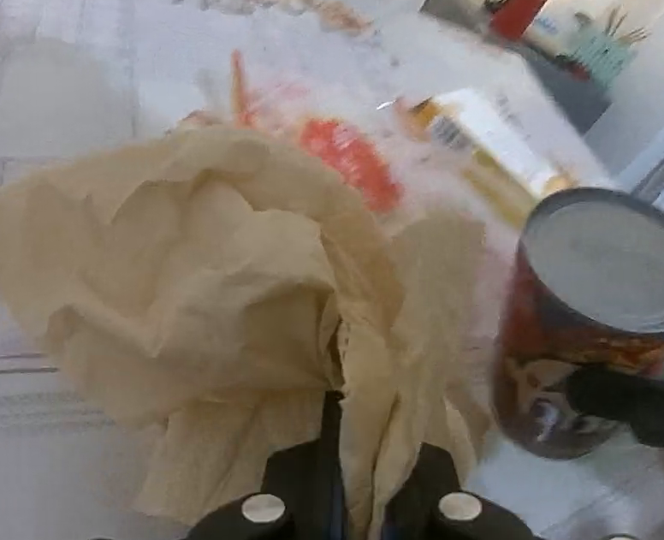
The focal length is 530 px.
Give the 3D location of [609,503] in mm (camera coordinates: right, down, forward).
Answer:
(148, 125, 235)

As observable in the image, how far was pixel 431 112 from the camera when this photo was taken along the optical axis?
0.366 meters

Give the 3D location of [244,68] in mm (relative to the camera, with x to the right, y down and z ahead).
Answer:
(-58, -133, 328)

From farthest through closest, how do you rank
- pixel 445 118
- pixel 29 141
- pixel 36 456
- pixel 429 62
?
pixel 429 62 > pixel 445 118 > pixel 29 141 > pixel 36 456

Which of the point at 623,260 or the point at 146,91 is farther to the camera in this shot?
the point at 146,91

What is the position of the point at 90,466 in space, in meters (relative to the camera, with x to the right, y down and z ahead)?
(-0.076, 0.061, 0.144)

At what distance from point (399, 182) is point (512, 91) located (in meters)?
0.336

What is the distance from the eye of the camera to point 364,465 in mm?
88

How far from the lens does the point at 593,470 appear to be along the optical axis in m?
0.245

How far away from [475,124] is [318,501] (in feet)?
1.107

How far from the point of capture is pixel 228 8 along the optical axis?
0.379 metres

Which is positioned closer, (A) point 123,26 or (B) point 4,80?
(B) point 4,80

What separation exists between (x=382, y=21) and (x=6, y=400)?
19.84 inches

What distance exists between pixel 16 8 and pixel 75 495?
296 millimetres

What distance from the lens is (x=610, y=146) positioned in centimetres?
144.0

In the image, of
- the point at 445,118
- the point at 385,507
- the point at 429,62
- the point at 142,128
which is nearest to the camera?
the point at 385,507

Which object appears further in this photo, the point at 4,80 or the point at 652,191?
the point at 652,191

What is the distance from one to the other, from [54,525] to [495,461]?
18.0 cm

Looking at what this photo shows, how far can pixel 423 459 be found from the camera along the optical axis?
91 millimetres

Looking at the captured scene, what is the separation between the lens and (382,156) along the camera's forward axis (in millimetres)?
330

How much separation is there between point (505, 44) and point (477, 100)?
82.4cm

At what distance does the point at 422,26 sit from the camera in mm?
558

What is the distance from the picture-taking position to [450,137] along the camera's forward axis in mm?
366
